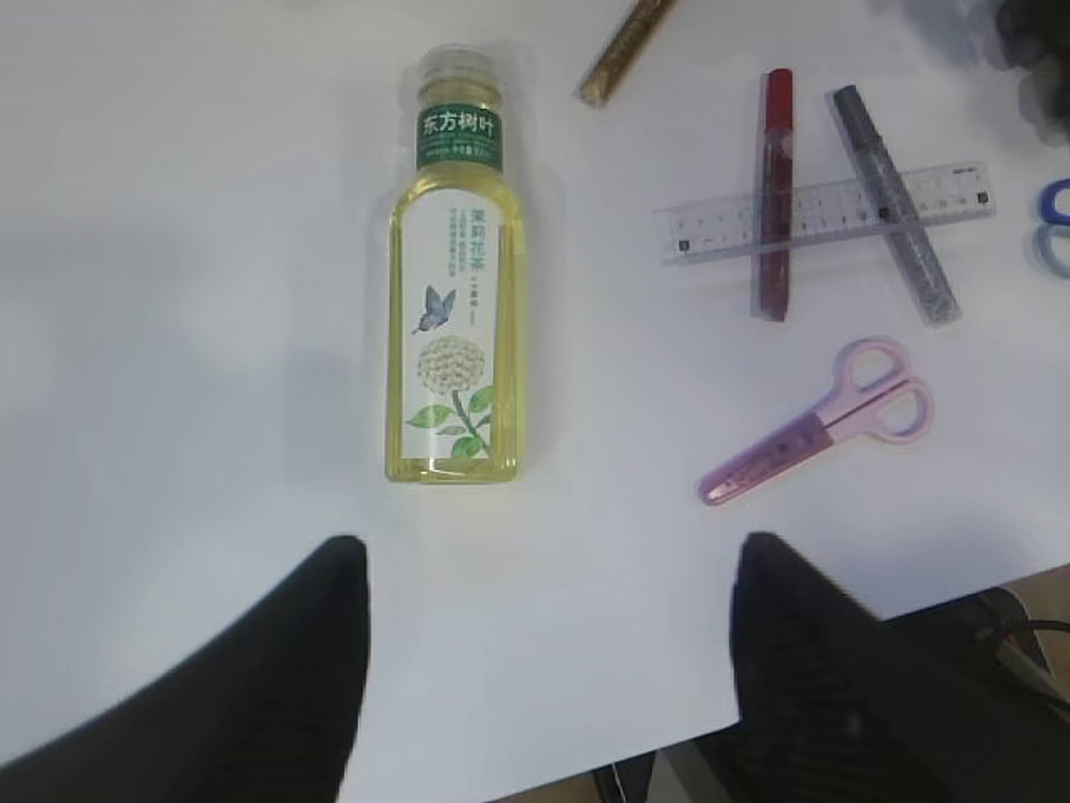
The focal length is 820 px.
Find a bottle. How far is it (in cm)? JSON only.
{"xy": [455, 285], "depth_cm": 35.5}
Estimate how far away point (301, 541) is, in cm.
39.8
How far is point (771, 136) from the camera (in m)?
0.422
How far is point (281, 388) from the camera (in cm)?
41.0
